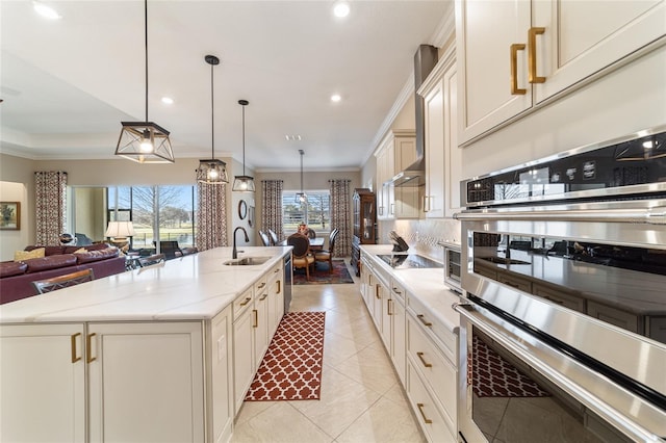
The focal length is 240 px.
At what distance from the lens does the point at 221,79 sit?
9.82 feet

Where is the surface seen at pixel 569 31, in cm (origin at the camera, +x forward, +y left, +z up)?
(57, -55, 44)

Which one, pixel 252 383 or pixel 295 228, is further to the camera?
pixel 295 228

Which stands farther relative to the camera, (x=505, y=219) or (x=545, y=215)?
(x=505, y=219)

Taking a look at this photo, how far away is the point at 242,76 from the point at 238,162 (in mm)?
4279

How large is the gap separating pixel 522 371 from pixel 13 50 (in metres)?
4.61

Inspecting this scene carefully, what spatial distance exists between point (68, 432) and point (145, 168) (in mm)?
6606

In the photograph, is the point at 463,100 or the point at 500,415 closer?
the point at 500,415

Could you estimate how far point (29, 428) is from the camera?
1.27 m

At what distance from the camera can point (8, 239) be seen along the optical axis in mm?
5621

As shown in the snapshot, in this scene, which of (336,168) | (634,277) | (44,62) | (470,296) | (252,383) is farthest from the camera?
(336,168)

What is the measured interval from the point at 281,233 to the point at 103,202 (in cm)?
533

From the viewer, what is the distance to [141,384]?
4.18 ft

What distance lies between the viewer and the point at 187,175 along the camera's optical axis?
6.34 m

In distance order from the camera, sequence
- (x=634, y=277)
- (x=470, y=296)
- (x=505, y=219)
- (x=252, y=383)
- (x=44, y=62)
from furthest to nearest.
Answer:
(x=44, y=62) → (x=252, y=383) → (x=470, y=296) → (x=505, y=219) → (x=634, y=277)

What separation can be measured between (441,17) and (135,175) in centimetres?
742

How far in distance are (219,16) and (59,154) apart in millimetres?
7139

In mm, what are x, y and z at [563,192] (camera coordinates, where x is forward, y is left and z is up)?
(553, -521, 65)

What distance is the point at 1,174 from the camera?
5488mm

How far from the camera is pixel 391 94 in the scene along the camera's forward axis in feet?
11.1

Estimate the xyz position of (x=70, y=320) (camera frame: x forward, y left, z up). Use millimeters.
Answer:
(1246, 1337, -506)

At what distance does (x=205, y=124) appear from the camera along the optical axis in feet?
14.8

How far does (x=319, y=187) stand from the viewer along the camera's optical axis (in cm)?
833
